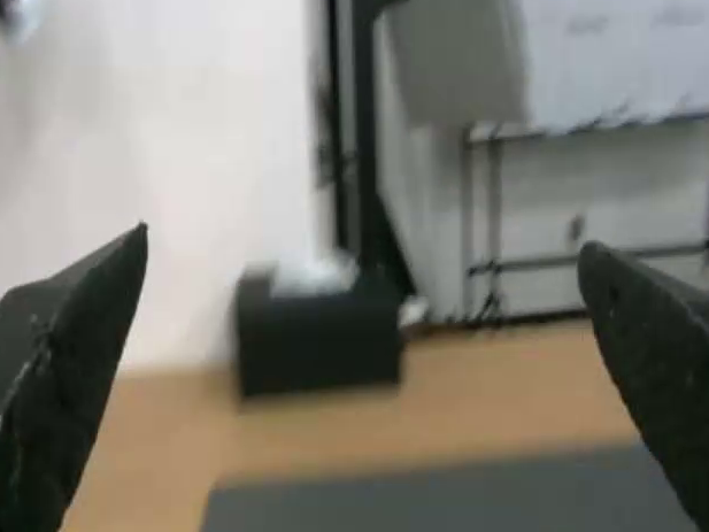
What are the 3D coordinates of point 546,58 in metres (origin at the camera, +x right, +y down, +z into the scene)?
(0.967, -0.795, 2.905)

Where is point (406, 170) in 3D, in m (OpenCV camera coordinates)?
(0.267, -0.384, 3.012)

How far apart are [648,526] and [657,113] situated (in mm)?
2984

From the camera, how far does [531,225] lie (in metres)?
3.16

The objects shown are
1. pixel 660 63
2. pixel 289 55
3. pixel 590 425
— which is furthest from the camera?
pixel 660 63

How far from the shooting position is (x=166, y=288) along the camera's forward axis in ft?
2.43

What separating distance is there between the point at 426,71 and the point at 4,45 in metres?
1.47

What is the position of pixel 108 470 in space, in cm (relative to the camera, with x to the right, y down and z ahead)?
(-24.9, 15.5, 55.0)

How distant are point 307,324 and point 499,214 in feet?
8.40

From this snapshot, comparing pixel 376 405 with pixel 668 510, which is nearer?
pixel 668 510

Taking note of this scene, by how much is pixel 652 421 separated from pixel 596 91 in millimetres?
3171

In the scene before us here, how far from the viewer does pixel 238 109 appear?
2.346 feet

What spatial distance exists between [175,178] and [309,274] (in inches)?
8.03

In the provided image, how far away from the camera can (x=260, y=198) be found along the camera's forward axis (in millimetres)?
738

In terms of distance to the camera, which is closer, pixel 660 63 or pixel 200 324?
pixel 200 324

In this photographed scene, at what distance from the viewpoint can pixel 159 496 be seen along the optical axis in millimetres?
512

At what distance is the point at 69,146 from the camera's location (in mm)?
694

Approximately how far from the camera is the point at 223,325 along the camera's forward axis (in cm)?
75.7

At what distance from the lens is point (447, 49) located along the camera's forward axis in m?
1.83

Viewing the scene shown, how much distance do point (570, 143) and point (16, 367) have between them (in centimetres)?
327.5

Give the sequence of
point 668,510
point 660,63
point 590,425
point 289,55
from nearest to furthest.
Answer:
point 668,510
point 590,425
point 289,55
point 660,63

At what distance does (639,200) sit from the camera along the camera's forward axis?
3.20m

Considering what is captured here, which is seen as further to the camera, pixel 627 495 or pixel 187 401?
pixel 187 401
